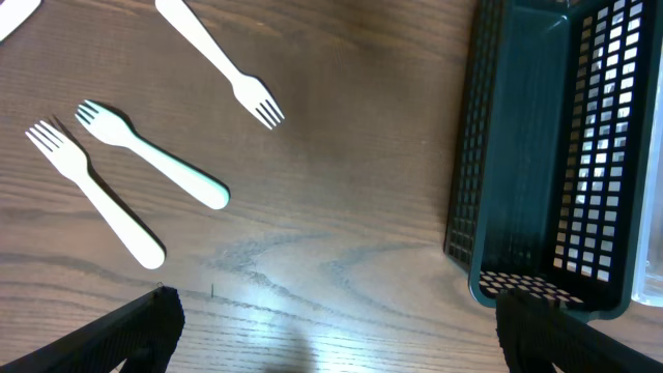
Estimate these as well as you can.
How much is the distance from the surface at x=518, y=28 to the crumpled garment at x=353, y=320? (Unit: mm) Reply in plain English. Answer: I can't spot any crumpled garment.
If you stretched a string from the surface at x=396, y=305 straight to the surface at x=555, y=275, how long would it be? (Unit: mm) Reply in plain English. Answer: About 152 millimetres apart.
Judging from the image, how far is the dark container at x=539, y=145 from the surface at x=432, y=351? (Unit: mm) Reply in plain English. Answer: Roughly 232 millimetres.
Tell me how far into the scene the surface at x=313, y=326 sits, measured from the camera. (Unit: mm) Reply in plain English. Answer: Around 321 millimetres.
